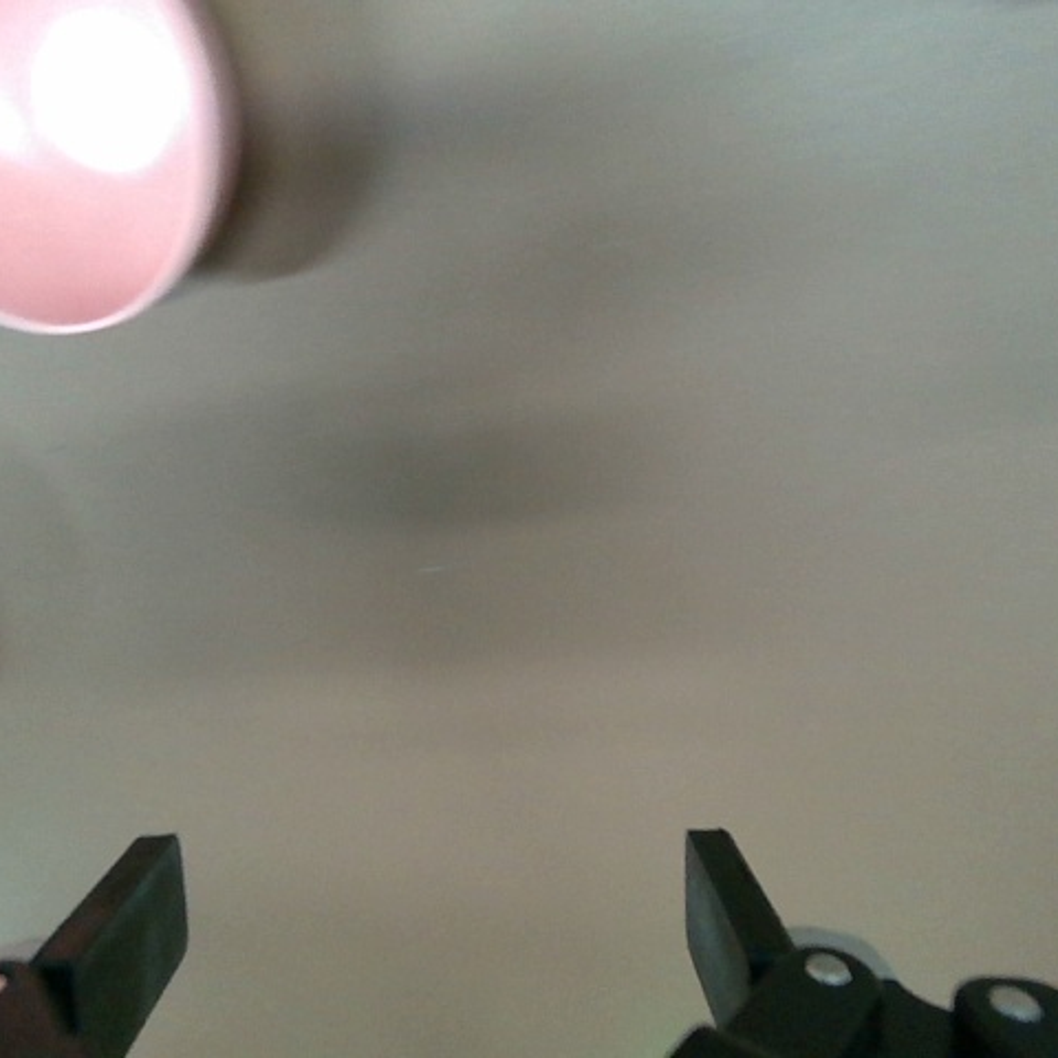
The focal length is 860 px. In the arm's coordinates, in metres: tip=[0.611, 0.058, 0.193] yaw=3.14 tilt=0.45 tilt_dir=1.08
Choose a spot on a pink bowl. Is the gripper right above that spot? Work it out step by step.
Pink bowl: pixel (7, 144)
Going straight down, the gripper lands at: (573, 443)
Offset right in the picture ≈ -0.204 m
Offset up in the picture ≈ 0.108 m
Picture right, in the arm's axes = (cos(yaw), sin(yaw)) = (cos(3.14), sin(3.14)) = (-1.000, 0.002)
Picture up, in the arm's axes = (-sin(yaw), cos(yaw)) = (-0.002, -1.000)
Move = offset right × picture right + offset up × picture up = -0.204 × (-1.000, 0.002) + 0.108 × (-0.002, -1.000) = (0.204, -0.108) m
Target = tip + move = (0.611, 0.058) + (0.204, -0.108) = (0.815, -0.050) m
Length of the move = √(0.204² + (-0.108)²) = 0.231 m
Lined up (within 0.02 m)? 0.231 ≥ 0.02, so no
